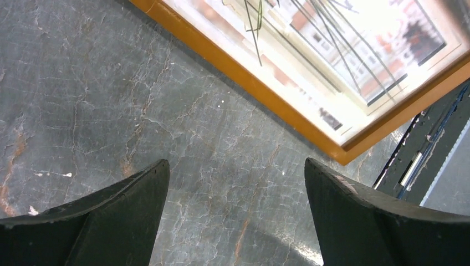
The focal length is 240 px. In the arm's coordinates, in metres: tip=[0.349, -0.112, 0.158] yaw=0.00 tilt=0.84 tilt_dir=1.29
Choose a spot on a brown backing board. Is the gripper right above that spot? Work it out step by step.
Brown backing board: pixel (454, 75)
Going straight down, the gripper lands at: (199, 138)
Gap right in the image ≈ 0.276 m
Gap up in the image ≈ 0.073 m
Image right, in the arm's axes = (cos(yaw), sin(yaw)) = (cos(0.00), sin(0.00)) = (1.000, 0.000)
Image up, in the arm's axes = (-sin(yaw), cos(yaw)) = (0.000, 1.000)
Move = gap right · image right + gap up · image up = 0.276 · (1.000, 0.000) + 0.073 · (0.000, 1.000) = (0.276, 0.073) m
Target = tip + move = (0.349, -0.112) + (0.276, 0.073) = (0.625, -0.039) m
Distance to move = √(0.276² + 0.073²) = 0.285 m
Lined up (within 0.02 m)? 0.285 ≥ 0.02, so no
